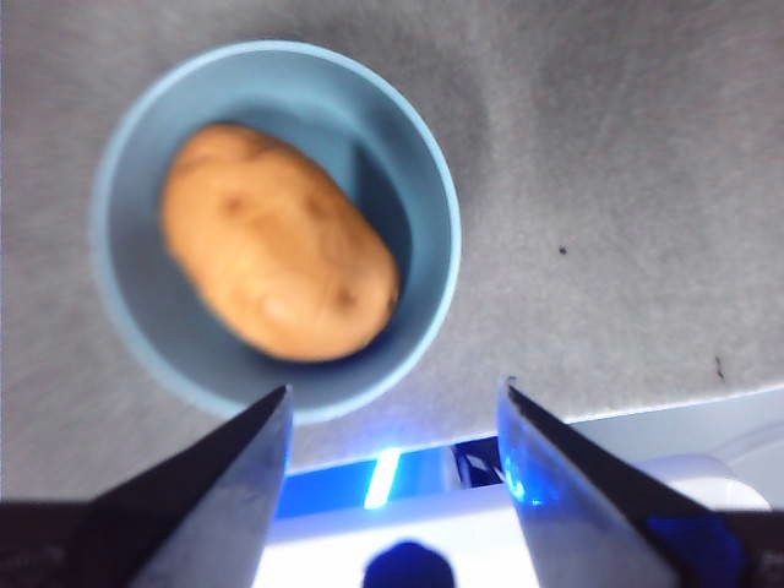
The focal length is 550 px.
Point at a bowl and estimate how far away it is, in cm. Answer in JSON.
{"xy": [376, 165], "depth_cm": 21.9}
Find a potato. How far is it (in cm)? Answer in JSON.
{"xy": [279, 260], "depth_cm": 17.6}
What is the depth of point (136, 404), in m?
0.256
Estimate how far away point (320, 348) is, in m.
0.183
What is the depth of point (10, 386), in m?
0.262
